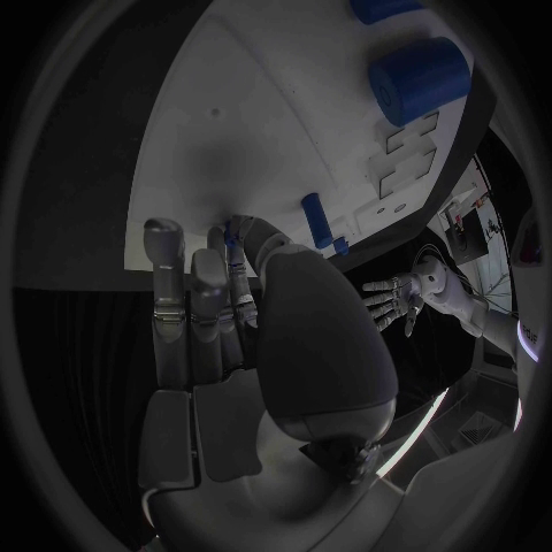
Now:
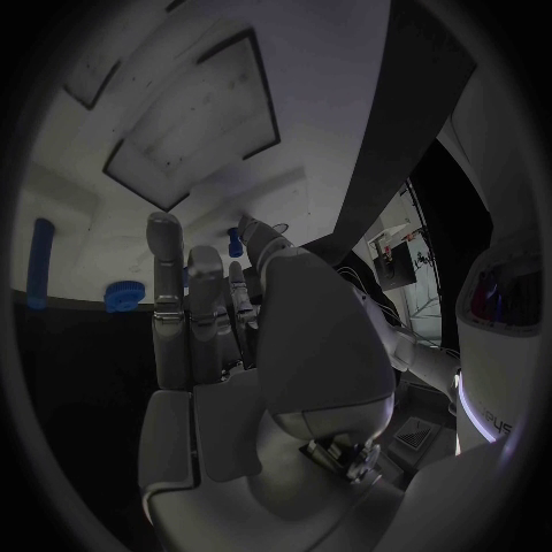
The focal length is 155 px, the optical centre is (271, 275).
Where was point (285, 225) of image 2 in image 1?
[403, 205]
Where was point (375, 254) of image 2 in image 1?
[446, 225]
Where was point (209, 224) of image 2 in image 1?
[372, 206]
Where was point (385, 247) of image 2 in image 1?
[456, 217]
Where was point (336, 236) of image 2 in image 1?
[423, 209]
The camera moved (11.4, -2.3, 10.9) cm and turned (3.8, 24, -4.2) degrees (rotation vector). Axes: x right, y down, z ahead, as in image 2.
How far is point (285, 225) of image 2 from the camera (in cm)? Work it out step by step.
In image 1: (403, 205)
Lens distortion: too large to triangulate
Estimated depth ≈ 17.0 cm
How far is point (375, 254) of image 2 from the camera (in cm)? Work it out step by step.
In image 1: (446, 225)
Lens distortion: too large to triangulate
Estimated depth ≈ 163.7 cm
